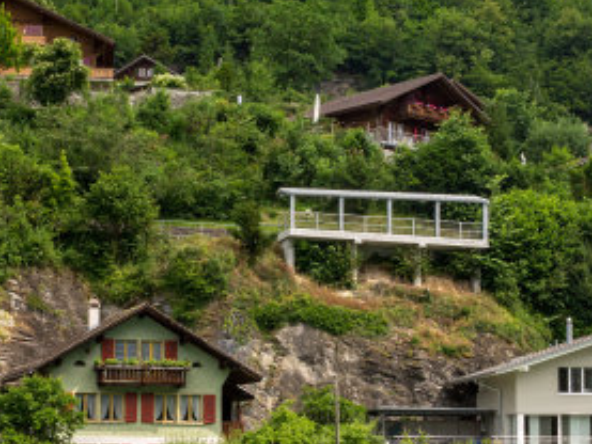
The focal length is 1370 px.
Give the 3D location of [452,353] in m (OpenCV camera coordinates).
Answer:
(7.00, 5.91, 62.00)

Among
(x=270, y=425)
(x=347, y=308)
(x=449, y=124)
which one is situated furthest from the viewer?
(x=449, y=124)

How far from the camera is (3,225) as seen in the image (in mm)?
59580

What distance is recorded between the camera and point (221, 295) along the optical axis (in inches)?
2370

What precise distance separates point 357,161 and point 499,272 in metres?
9.95

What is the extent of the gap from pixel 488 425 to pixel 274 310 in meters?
10.5

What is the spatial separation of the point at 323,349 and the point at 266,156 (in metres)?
16.4

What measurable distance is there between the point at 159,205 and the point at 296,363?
40.9 feet

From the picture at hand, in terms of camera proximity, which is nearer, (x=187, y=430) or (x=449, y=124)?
(x=187, y=430)

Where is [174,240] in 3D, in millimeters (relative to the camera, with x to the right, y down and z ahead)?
(-5603, 835, 62801)

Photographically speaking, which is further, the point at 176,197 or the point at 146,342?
the point at 176,197

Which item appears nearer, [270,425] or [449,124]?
[270,425]

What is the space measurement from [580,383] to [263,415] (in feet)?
43.8

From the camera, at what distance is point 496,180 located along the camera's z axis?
71.5 m

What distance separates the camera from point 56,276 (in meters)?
59.5

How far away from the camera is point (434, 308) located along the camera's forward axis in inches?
2509

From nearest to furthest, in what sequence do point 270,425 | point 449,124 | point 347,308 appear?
point 270,425, point 347,308, point 449,124

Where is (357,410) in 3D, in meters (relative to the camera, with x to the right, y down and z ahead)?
(2.45, 7.50, 54.43)

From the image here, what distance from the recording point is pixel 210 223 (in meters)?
66.4

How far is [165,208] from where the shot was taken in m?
67.6

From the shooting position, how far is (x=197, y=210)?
67.9 metres

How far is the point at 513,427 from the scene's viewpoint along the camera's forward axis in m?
57.3

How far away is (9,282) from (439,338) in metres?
19.4
